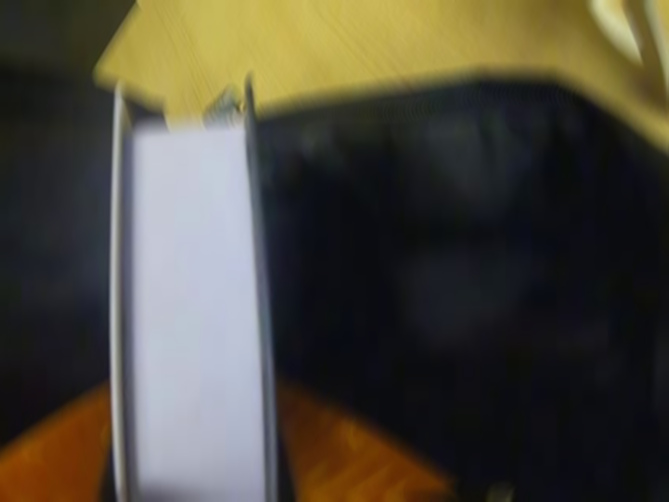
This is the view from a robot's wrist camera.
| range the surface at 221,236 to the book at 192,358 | 3.3 cm |
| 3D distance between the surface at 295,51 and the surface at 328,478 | 31.5 cm |
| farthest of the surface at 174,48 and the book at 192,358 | the surface at 174,48 |
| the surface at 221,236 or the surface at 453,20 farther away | the surface at 453,20 |
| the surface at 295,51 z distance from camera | 33.3 cm |
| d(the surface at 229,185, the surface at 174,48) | 39.6 cm |
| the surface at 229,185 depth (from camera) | 12.4 cm |
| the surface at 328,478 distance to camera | 10.2 cm |
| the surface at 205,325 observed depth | 11.4 cm |
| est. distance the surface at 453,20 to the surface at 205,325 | 23.5 cm |
